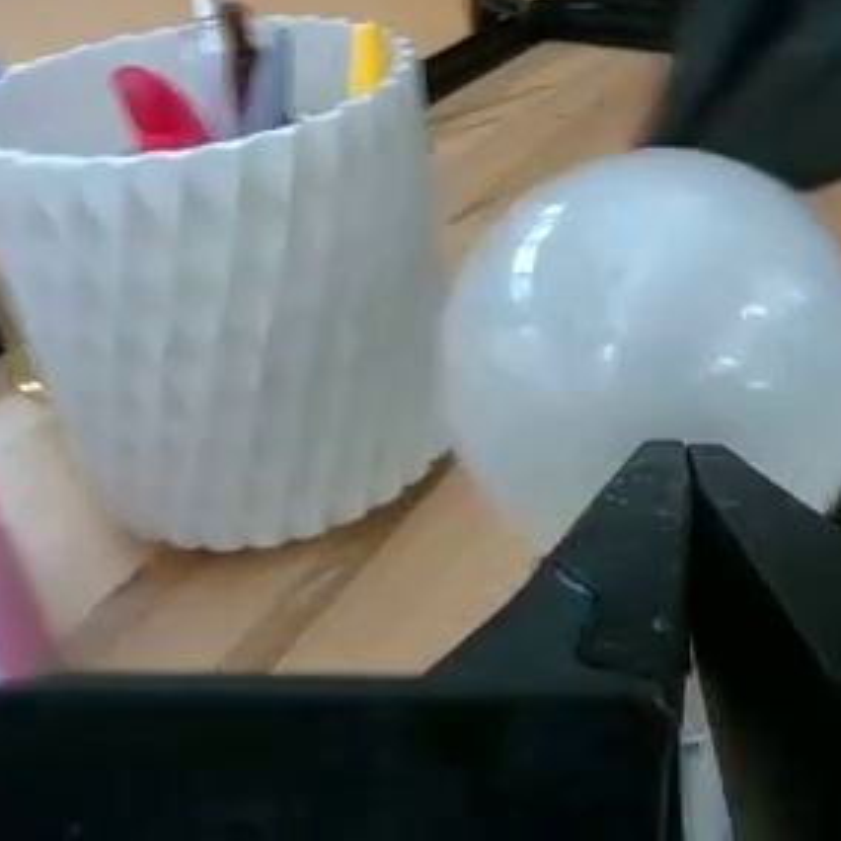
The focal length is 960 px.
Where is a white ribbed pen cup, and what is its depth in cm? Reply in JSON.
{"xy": [217, 267], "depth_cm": 22.1}
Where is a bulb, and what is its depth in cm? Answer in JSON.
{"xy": [658, 312], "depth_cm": 12.7}
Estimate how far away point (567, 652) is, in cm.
6.0
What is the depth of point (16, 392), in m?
0.35
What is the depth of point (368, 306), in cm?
24.6
